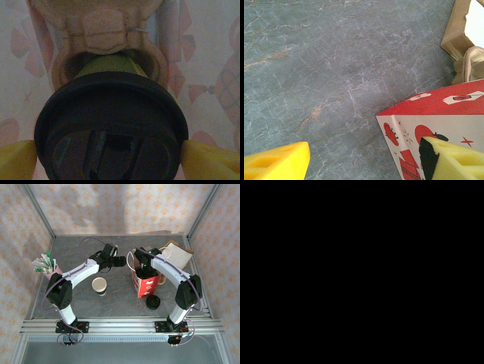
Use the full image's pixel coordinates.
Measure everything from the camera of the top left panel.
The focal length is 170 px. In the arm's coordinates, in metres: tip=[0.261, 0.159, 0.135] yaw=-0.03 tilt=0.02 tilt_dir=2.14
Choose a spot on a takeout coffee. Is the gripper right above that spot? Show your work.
Takeout coffee: at (111, 133)
Spot straight below the gripper: (109, 148)
Error right in the image ≈ 0.000 m
Error up in the image ≈ 0.018 m
Image right, in the arm's axes = (cos(yaw), sin(yaw)) = (cos(-0.03), sin(-0.03)) = (1.000, -0.030)
Image up, in the arm's axes = (-sin(yaw), cos(yaw)) = (0.030, 1.000)
Move = error right * image right + error up * image up = 0.000 * (1.000, -0.030) + 0.018 * (0.030, 1.000) = (0.001, 0.018) m
Goal = tip + move = (0.261, 0.159) + (0.001, 0.018) = (0.262, 0.177) m
Length of the move = sqrt(0.001^2 + 0.018^2) = 0.018 m
Lined up (within 0.02 m)? 0.018 < 0.02, so yes
